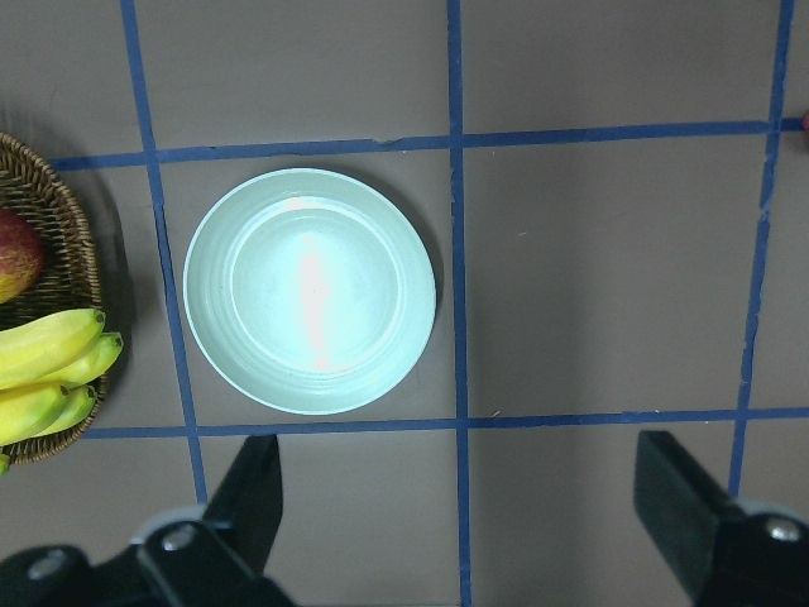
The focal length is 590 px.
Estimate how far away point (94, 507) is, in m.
0.55
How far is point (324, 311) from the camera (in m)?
0.48
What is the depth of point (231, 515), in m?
0.11
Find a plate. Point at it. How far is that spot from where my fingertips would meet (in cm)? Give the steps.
Where the fingertips would meet: at (457, 445), depth ≈ 15.9 cm
Plate: at (310, 283), depth ≈ 47.7 cm
Forward = object depth − fingertip depth = 47.7 − 15.9 = 31.8 cm
Right of the fingertips ≈ -9.5 cm
Down from the fingertips ≈ -5.3 cm
Distance = √(forward² + right² + down²) = √(31.8² + (-9.5)² + (-5.3)²) = 33.6 cm
